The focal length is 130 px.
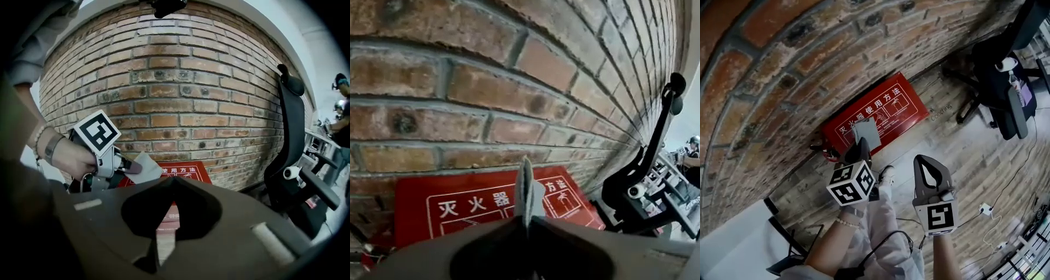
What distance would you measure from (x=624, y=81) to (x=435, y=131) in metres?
0.461

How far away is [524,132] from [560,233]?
19.0 cm

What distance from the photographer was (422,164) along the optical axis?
0.168 m

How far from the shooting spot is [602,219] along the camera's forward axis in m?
0.802

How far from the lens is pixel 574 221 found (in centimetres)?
20.8

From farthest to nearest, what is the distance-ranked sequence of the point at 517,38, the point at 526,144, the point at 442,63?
the point at 526,144 → the point at 517,38 → the point at 442,63

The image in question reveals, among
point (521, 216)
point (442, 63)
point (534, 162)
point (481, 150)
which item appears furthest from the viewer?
point (534, 162)

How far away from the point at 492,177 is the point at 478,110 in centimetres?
11.3

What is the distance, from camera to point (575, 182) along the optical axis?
2.193 feet

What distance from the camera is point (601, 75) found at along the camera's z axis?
24.9 centimetres

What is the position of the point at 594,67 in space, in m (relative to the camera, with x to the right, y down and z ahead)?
(0.134, -0.144, 0.226)

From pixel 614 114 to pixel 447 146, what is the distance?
1.579 feet

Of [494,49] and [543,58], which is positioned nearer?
[494,49]

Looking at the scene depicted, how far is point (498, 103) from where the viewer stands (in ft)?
0.594

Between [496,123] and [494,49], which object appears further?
[496,123]

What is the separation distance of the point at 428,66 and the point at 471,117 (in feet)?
0.270

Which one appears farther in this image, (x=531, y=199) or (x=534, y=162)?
(x=534, y=162)

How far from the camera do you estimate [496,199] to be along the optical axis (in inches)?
7.18

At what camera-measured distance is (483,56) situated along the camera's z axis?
134 mm

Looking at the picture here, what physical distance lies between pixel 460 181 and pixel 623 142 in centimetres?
90.2

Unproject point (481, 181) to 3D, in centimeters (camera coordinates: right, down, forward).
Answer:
(-7.0, 6.5, 19.5)

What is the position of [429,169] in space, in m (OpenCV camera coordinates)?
(-0.153, 0.044, 0.179)

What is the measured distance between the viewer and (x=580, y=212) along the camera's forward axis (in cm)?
23.5
